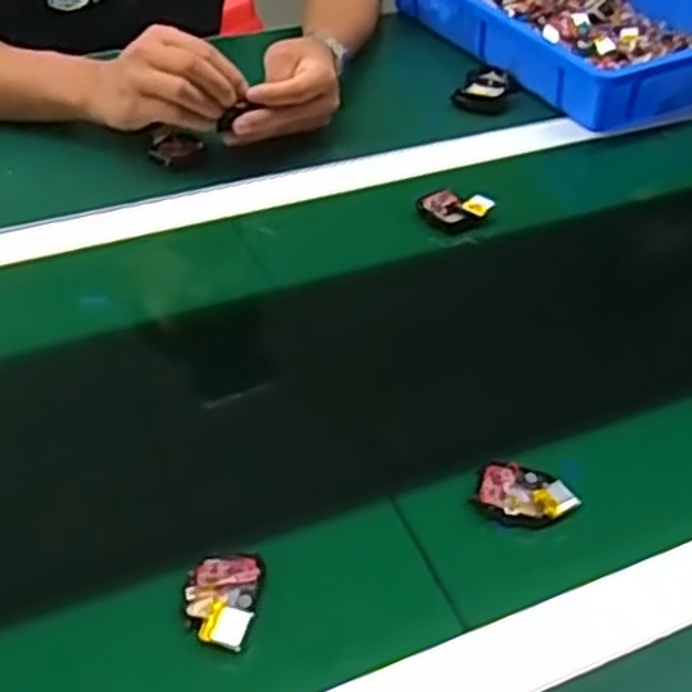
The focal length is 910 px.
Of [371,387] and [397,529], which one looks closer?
[397,529]

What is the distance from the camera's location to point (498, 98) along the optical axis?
851mm

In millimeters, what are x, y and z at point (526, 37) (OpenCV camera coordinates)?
(171, -291, 859)

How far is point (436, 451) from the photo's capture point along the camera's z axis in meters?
1.449

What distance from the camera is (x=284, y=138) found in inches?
31.67

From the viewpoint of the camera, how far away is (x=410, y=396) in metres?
1.402

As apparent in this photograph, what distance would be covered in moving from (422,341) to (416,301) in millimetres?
64

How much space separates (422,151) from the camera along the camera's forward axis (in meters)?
0.832

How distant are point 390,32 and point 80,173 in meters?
0.427

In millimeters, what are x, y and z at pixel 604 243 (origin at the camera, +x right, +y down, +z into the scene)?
(425, -168, 1481)

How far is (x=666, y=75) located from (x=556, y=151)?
121mm

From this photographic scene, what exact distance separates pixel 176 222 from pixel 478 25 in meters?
0.372

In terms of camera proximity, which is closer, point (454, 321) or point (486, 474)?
point (486, 474)

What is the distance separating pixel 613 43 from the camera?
92.8 centimetres

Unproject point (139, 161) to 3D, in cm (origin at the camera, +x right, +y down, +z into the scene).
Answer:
(-17.4, -15.7, 78.6)

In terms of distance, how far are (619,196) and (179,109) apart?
1.377ft

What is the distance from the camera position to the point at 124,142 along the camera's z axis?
797mm

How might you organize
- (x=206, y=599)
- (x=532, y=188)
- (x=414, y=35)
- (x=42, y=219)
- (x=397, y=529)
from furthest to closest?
(x=414, y=35) → (x=532, y=188) → (x=42, y=219) → (x=397, y=529) → (x=206, y=599)

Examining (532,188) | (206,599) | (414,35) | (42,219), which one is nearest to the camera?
(206,599)

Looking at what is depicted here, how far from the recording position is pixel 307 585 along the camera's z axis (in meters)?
0.500

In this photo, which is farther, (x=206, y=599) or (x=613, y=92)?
(x=613, y=92)

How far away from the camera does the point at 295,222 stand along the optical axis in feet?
2.713

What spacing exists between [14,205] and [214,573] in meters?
0.427
